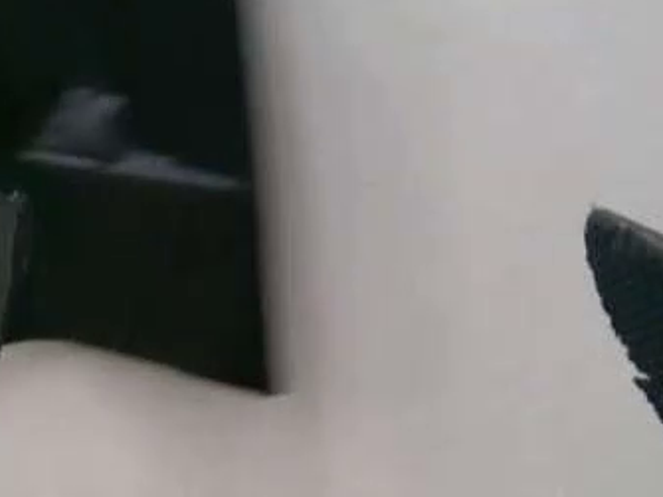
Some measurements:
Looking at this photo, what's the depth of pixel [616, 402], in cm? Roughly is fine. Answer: It's roughly 49 centimetres from the lens.
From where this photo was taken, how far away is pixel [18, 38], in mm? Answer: Around 386 millimetres.
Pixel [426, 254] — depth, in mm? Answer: I'd estimate 461 millimetres.
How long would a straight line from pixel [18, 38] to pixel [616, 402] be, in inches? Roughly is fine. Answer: Close to 18 inches.
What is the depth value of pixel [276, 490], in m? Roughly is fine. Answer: It's about 0.55 metres away.
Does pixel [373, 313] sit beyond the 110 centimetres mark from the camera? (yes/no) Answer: No
